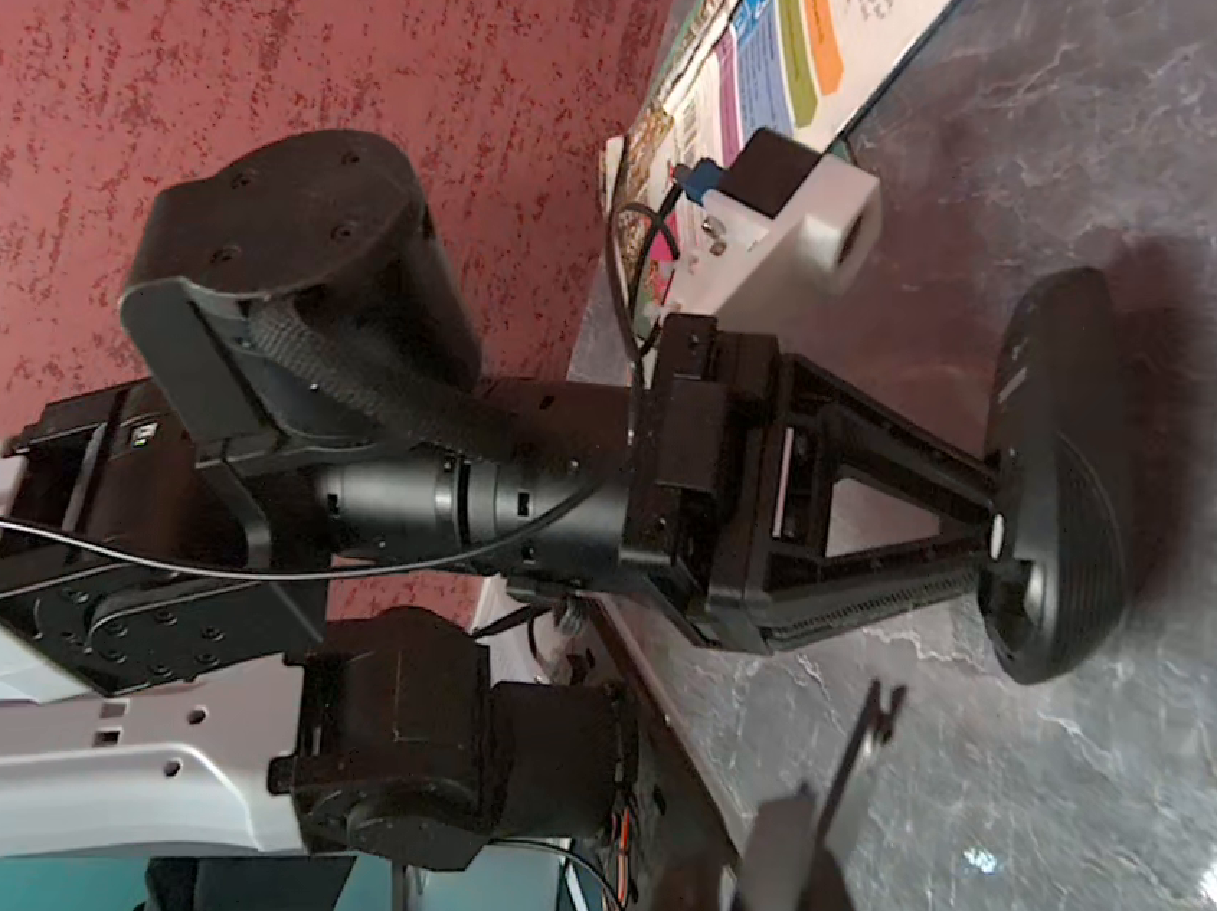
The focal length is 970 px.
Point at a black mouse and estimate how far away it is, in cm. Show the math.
Position in the image: (1060, 481)
Edge pixels: (996, 472), (1137, 481)
Apparent size = sqrt((1137 - 996)**2 + (481 - 472)**2) = 141 px
True size ~ 3.2 cm
Depth = focal length * true size / apparent size = 970 * 3.2 / 141 = 22.0 cm
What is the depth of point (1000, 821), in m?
0.266
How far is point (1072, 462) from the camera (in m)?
0.226
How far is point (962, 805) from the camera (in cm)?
27.9
